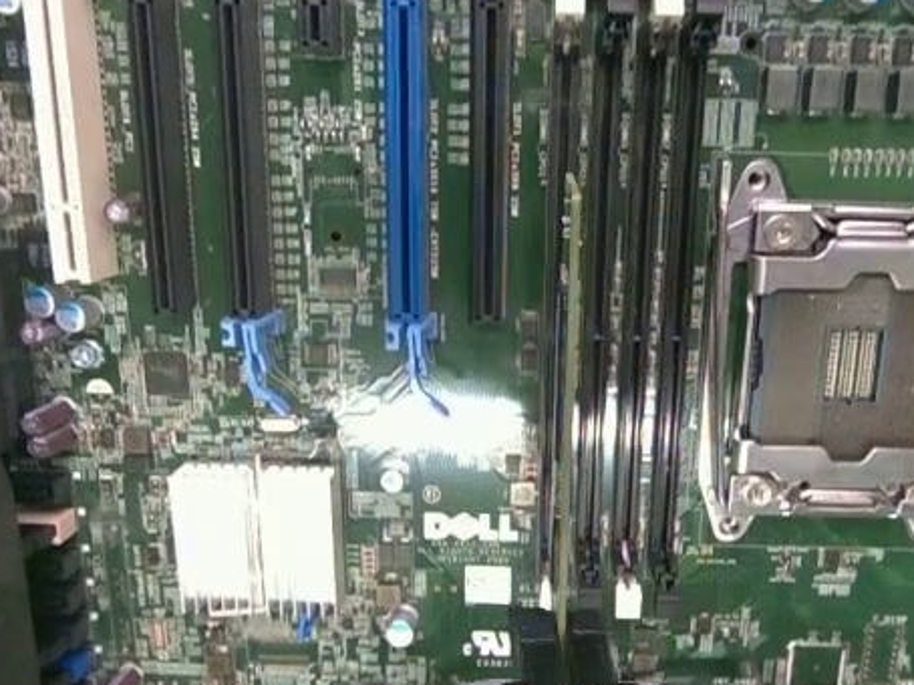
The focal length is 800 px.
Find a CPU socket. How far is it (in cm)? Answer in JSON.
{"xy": [854, 319], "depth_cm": 20.4}
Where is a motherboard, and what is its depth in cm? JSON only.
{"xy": [568, 228], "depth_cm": 20.2}
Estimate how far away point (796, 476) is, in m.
0.21
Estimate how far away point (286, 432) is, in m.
0.22
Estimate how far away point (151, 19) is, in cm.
18.8
